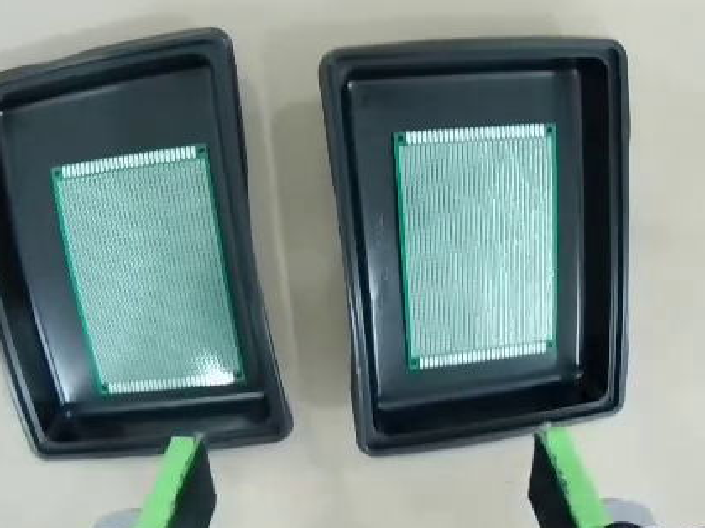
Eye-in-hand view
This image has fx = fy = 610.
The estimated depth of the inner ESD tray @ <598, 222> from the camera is 27.3 centimetres.
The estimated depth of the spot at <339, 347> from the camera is 30.1 centimetres.
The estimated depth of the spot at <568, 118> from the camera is 27.5 centimetres.
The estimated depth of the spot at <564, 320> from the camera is 30.4 centimetres.
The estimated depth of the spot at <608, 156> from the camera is 25.6 centimetres.
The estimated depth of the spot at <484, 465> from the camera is 32.6 centimetres.
